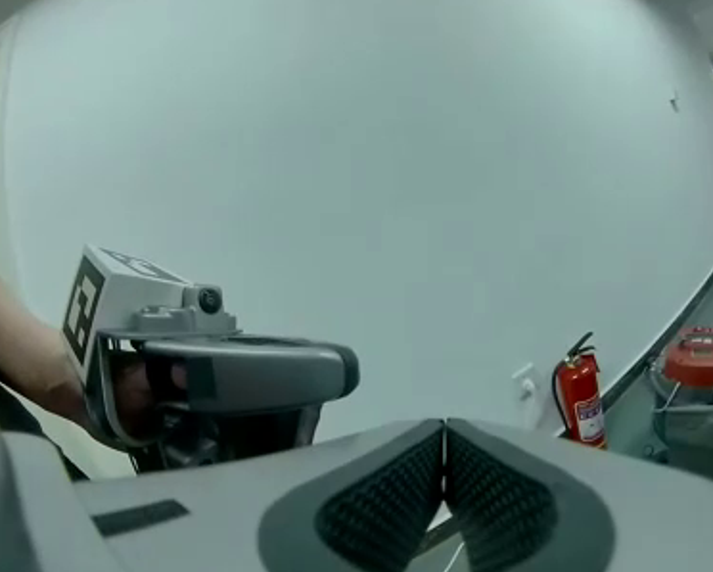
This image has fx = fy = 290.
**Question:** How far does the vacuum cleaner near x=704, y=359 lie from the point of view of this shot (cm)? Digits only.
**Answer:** 37.9

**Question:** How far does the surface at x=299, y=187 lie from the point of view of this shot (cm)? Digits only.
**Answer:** 69.8

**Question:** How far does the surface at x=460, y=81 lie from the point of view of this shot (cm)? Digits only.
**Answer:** 72.3

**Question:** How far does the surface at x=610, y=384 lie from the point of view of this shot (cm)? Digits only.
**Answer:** 85.2

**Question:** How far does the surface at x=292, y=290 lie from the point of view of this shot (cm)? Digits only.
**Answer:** 70.9

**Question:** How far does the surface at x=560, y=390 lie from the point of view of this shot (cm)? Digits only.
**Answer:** 74.5

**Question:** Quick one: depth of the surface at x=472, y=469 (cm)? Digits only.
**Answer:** 8.1

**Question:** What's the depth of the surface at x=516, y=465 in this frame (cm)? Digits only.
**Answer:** 6.3

